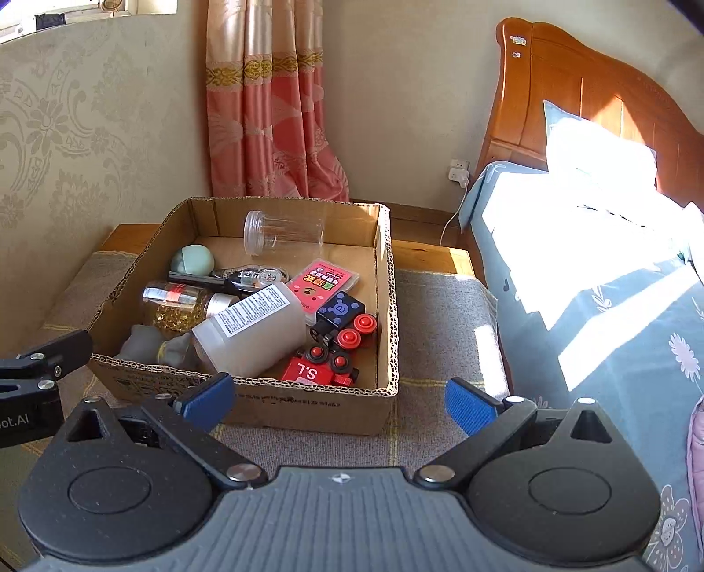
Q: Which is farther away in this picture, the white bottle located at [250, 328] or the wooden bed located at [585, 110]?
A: The wooden bed is further away.
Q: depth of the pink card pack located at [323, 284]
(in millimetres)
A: The pink card pack located at [323, 284] sits about 340 millimetres away.
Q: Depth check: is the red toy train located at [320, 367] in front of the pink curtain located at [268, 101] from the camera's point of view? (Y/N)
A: Y
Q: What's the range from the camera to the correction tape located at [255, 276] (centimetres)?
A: Its depth is about 33.9 centimetres.
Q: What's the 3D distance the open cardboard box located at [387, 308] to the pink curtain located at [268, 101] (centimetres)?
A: Estimated: 71.9 centimetres.
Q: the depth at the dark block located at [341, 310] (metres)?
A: It's 0.291 metres away.
